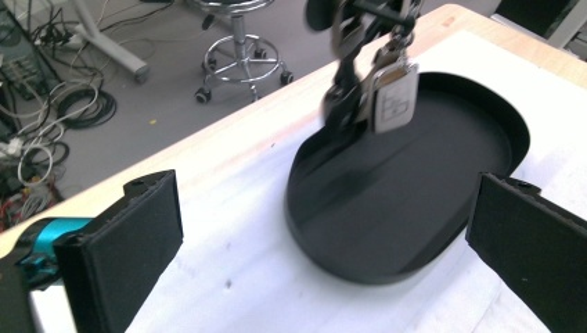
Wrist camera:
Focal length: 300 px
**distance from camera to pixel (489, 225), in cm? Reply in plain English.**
As far as I can tell, pixel (489, 225) is 8.8 cm from the camera.

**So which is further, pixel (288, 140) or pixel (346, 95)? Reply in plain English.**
Of the two, pixel (288, 140) and pixel (346, 95), the farther is pixel (288, 140).

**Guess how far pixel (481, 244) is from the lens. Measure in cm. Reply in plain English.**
In this image, the depth of pixel (481, 244) is roughly 9.2 cm.

